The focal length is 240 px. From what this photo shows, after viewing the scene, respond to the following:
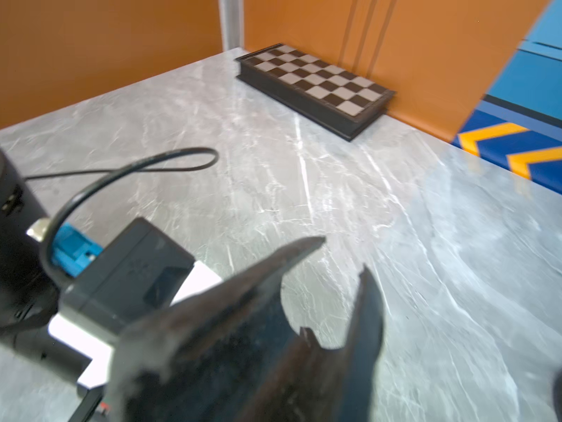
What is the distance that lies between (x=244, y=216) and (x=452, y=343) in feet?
0.842

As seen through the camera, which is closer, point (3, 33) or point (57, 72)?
point (3, 33)

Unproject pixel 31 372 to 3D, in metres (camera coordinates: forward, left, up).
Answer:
(0.196, 0.216, -0.130)

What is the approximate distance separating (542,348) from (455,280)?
8.6 cm

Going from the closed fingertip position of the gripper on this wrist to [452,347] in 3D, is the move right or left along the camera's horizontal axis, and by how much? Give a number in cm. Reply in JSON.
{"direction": "right", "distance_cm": 17.2}

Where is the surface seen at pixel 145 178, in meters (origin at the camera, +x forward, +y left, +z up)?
(0.336, 0.200, 0.044)

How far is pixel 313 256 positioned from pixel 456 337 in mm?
159

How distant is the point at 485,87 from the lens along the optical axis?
0.411m

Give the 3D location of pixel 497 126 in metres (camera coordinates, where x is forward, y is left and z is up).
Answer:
(0.429, -0.377, 0.139)

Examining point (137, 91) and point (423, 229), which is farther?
point (137, 91)

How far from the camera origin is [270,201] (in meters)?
0.333

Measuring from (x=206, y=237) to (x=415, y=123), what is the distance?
0.476 meters

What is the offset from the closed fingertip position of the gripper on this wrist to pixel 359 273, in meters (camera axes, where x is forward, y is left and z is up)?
(0.183, -0.094, -0.017)

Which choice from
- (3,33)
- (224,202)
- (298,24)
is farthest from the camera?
(298,24)

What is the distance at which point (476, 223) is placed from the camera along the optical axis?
0.343 m

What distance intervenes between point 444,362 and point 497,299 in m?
0.107

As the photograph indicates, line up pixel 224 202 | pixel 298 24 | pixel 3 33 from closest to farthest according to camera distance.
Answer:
pixel 224 202 → pixel 3 33 → pixel 298 24

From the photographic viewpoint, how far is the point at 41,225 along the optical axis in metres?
0.110

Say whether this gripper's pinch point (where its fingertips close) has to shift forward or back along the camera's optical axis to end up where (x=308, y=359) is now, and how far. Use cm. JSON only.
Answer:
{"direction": "back", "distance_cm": 2.0}

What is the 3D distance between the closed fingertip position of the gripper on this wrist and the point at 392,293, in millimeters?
218

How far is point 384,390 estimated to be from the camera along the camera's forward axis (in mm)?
216

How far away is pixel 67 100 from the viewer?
0.456 metres

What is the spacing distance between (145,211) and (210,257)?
0.112m

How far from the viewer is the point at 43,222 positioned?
0.112 m

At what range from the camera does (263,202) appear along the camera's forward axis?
0.330 metres

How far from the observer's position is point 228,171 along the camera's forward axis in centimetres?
36.1
